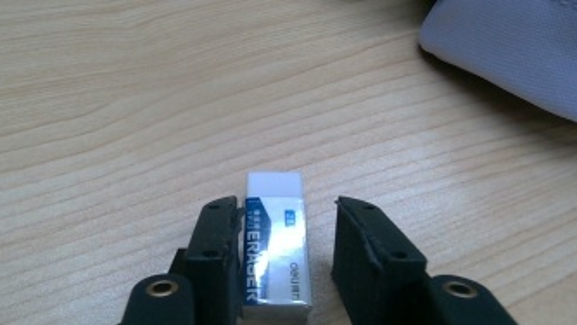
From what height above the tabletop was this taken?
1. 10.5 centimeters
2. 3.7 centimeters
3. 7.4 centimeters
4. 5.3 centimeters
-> 1
